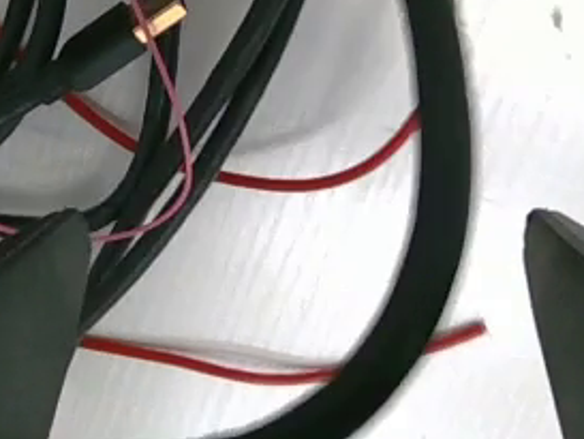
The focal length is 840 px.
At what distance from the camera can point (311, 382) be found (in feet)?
0.836

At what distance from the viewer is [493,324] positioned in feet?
0.815

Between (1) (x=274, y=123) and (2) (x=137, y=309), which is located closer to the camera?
(1) (x=274, y=123)

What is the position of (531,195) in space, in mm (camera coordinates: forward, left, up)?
(231, -66, 7)

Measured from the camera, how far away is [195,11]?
0.679 ft

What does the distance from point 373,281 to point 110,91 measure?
9.0 cm

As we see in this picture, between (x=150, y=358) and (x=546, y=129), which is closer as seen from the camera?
(x=546, y=129)

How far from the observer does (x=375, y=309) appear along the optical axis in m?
0.246

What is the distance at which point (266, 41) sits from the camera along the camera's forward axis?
7.46 inches

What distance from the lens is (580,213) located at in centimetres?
23.4

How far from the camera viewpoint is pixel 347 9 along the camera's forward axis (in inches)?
8.16

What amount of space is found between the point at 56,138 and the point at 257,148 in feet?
0.174

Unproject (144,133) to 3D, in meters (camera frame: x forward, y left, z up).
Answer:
(0.212, 0.037, 0.022)

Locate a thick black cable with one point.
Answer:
(433, 65)

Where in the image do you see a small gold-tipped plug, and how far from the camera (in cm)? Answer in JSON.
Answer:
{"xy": [152, 16], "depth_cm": 17.6}

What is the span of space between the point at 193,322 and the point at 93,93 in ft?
0.238

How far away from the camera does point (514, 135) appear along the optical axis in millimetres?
223

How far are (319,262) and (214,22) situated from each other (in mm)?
73

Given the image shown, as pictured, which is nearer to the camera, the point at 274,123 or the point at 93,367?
the point at 274,123
